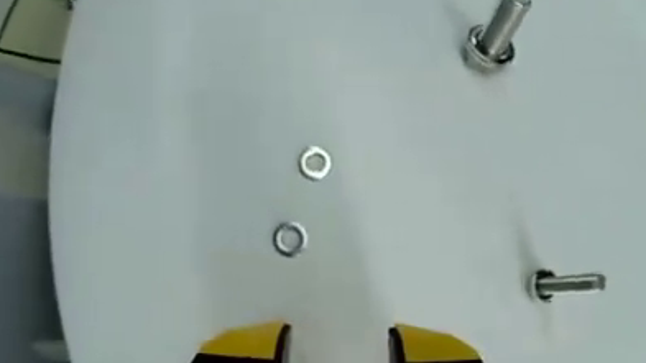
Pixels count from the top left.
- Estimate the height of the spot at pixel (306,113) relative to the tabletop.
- 0.000 m
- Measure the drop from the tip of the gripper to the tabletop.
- 0.050 m
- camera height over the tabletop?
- 0.188 m
